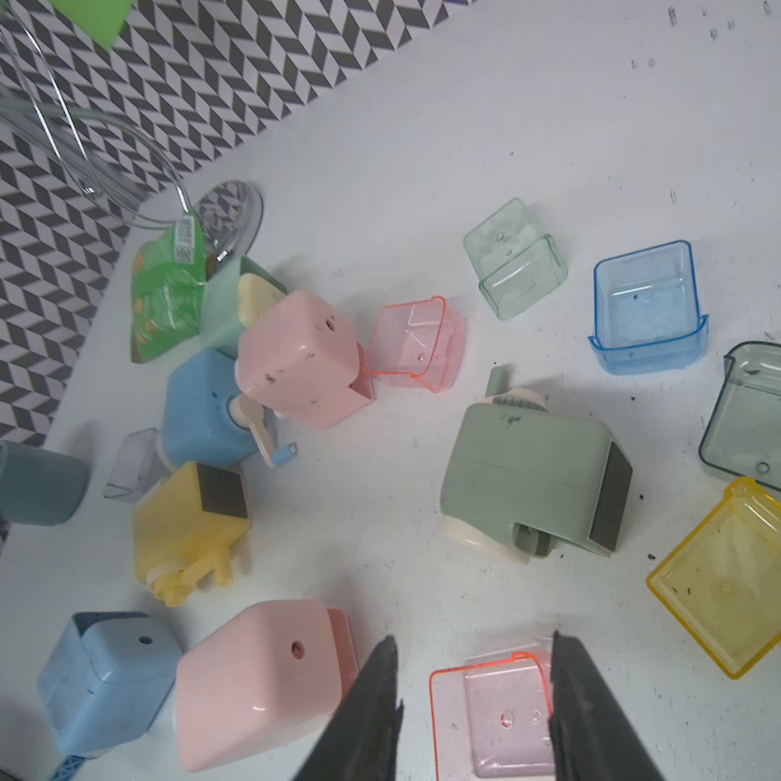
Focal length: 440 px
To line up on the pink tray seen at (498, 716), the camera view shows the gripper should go down.
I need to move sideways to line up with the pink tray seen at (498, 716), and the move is 2.2 centimetres right.
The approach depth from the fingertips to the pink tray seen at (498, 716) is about 6.3 centimetres.
